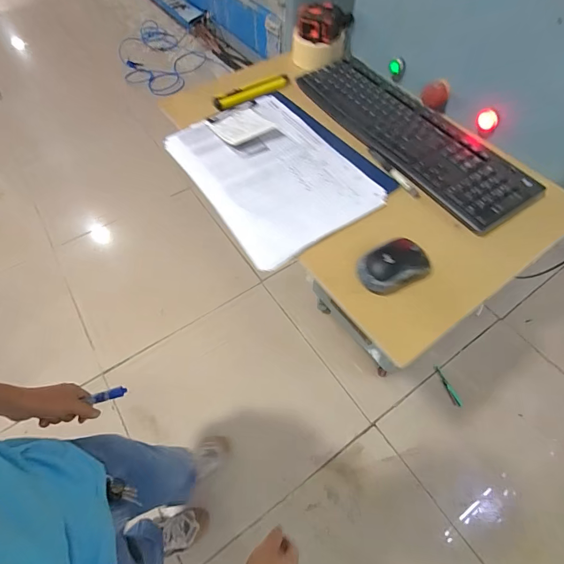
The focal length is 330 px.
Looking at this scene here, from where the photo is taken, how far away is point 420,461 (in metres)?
1.252

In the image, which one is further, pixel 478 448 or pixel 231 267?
pixel 231 267

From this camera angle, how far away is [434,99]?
555 millimetres

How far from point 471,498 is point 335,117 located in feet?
4.375

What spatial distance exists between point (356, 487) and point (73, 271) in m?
1.793

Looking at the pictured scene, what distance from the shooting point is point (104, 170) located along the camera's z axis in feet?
8.091

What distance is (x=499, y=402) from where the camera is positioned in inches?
52.17

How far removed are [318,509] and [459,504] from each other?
501 millimetres

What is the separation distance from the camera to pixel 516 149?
57.0 centimetres

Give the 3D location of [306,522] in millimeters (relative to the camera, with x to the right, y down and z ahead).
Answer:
(85, 818, 1136)

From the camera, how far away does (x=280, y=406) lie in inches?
55.41

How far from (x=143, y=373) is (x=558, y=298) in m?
1.823

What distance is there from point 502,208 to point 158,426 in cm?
136.9

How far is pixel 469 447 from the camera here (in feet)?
4.149

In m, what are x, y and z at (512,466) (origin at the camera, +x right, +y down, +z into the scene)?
(0.842, 0.674, 1.221)

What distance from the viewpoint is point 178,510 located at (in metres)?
1.150

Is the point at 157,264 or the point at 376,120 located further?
the point at 157,264

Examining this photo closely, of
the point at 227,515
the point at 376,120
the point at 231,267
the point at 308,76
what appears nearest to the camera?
the point at 376,120

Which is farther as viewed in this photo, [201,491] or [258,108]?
[201,491]

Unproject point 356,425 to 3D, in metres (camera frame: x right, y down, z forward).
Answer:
(0.290, 0.561, 1.309)

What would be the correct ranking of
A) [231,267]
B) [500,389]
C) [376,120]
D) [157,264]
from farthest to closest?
[157,264] > [231,267] > [500,389] > [376,120]

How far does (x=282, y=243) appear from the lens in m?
0.442

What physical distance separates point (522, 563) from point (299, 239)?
53.35 inches
